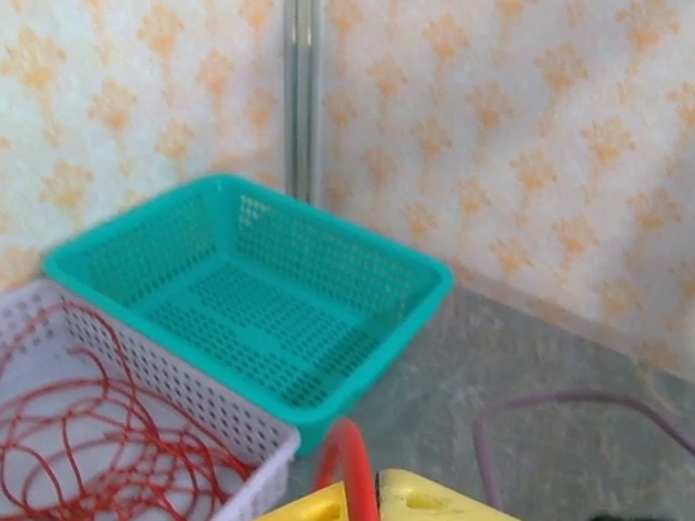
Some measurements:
Straight-line distance, the lilac basket at (204, 391) to the teal basket at (250, 307)?
about 19.6 centimetres
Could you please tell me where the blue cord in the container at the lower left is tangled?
The tangled cord in the container at the lower left is actually red, not blue.
How far away does the teal basket at (250, 307) sit from the point where this was shot?
about 71.1 centimetres
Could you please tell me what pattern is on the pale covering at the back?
It has a repeating pattern of orange flowers.
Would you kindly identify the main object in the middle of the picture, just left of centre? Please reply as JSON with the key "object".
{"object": "basket"}
Find the real distance, not the image one, between the spot at pixel (565, 325) and the spot at pixel (77, 212).
about 58.3 centimetres
